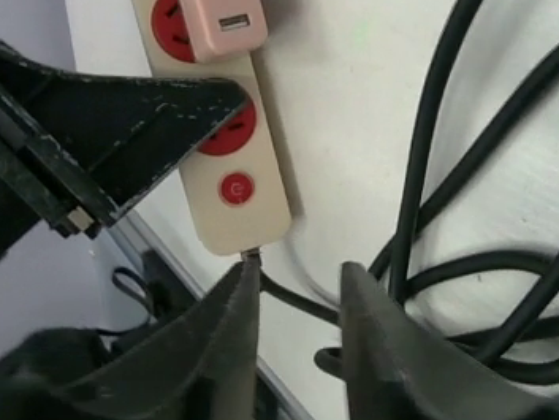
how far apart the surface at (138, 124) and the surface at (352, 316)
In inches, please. 7.3 in.
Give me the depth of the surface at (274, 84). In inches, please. 12.0 in.
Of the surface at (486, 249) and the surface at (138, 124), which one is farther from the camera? The surface at (138, 124).
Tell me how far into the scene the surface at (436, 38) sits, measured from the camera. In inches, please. 8.2 in.
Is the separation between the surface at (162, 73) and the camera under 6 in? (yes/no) No.
